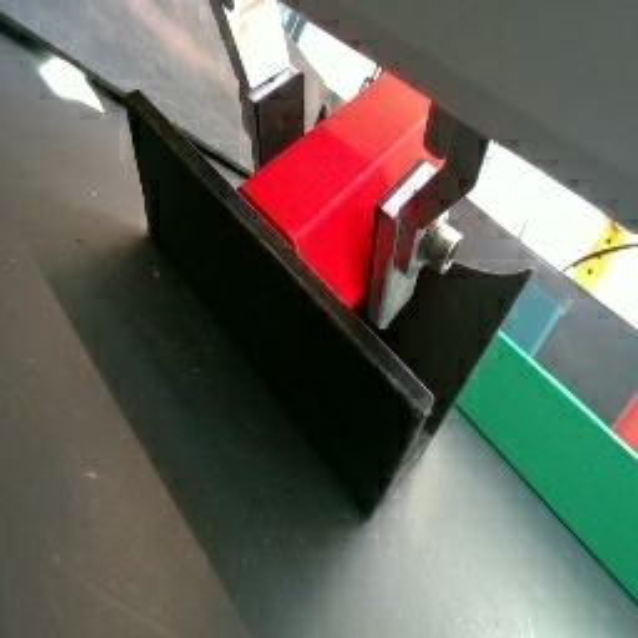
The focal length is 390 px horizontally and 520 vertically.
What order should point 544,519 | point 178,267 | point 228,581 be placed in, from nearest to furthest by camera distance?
point 228,581
point 178,267
point 544,519

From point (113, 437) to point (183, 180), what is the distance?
0.064 meters

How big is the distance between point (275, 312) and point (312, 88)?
589mm

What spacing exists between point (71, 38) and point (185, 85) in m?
0.108

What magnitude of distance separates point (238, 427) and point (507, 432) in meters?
0.223

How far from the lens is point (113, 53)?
0.289 metres

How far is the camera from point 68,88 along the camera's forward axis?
0.242 m

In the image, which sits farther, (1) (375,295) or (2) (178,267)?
(2) (178,267)

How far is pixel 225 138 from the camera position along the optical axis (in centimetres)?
40.1

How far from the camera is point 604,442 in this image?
0.233 meters

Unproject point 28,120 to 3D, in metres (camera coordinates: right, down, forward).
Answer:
(-0.122, -0.064, 0.166)

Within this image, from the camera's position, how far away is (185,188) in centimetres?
11.8

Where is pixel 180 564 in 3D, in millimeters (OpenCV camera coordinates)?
(-23, 32, 68)

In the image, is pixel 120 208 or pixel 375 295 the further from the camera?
pixel 120 208

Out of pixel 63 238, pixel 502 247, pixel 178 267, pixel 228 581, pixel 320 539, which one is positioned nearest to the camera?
pixel 228 581

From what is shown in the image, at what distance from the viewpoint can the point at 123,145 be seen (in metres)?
0.226

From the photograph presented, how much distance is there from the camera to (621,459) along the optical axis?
227 millimetres

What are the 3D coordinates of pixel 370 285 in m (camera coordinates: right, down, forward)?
(0.019, -0.008, 0.131)

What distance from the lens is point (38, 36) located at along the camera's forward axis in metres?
0.243

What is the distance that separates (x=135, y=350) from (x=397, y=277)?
3.01 inches

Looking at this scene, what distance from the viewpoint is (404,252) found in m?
0.109

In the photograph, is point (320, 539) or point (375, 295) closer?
point (320, 539)

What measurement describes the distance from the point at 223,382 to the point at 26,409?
0.174ft
